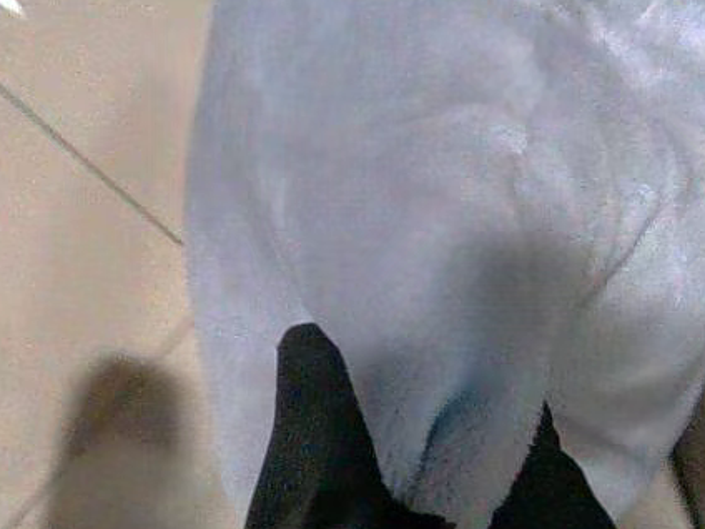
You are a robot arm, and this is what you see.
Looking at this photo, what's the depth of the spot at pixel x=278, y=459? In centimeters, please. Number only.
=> 6.2
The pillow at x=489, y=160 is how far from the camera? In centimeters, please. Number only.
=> 8.1
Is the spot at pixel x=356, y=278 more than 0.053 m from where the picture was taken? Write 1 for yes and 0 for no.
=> 1
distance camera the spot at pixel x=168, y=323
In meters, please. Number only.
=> 0.586
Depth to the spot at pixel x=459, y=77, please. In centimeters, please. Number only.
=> 10.0
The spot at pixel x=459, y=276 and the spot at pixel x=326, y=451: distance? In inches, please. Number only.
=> 0.8
